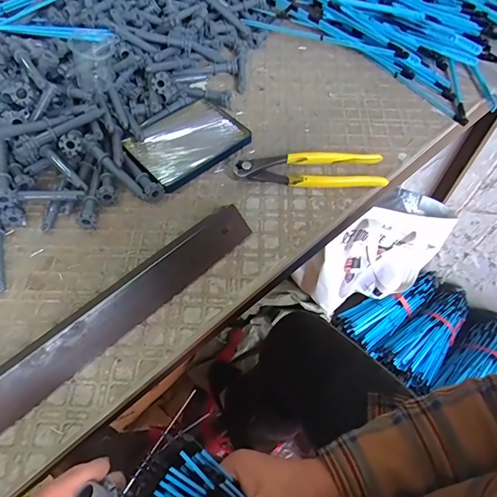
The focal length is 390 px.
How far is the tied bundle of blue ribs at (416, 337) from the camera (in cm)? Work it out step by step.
Edge pixels: (464, 292), (393, 372)
True span ≈ 26.3 cm
Apparent span = √((464 - 393)² + (372 - 292)²) = 107 px
Depth = focal length · true span / apparent span = 390 · 26.3 / 107 = 95.9 cm
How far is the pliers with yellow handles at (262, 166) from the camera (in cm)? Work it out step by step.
Edge pixels: (237, 176), (382, 176)
True span ≈ 16.2 cm
Apparent span = 382 - 237 = 145 px
Depth = focal length · true span / apparent span = 390 · 16.2 / 145 = 43.6 cm
